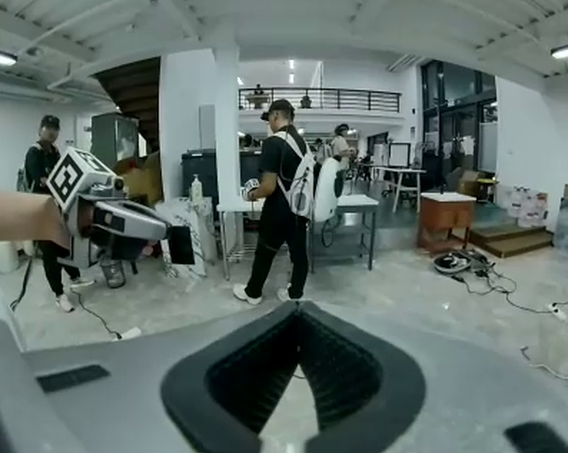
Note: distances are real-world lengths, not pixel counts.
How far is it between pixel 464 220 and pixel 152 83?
5232 millimetres

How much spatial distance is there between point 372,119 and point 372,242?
23.808ft

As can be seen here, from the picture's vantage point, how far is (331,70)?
23.322 ft

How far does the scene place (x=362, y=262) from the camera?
8.511 ft

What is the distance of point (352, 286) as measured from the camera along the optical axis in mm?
2128

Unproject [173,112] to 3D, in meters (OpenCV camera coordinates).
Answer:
(-1.590, -1.575, 2.623)

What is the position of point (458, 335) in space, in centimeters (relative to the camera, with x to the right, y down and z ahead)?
(129.4, 87.0, 128.8)

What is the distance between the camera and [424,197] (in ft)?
8.356

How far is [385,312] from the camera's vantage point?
1.696 m

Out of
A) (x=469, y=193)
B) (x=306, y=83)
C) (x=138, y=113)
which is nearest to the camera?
(x=138, y=113)

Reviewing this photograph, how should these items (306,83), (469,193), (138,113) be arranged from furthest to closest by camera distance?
(306,83), (469,193), (138,113)

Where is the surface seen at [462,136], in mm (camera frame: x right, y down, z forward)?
(5244, -2511, 4778)

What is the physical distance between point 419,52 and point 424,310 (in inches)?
120.52

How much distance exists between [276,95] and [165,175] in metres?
6.924

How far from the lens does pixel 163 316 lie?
1756 millimetres

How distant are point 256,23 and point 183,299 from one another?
3.111m

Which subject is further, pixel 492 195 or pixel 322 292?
pixel 492 195

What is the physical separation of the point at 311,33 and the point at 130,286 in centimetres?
353.4

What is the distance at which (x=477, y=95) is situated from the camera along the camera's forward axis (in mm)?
3771

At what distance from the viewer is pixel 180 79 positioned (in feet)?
8.593

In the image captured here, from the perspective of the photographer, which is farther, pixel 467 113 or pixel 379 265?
pixel 467 113

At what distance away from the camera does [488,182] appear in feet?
11.840
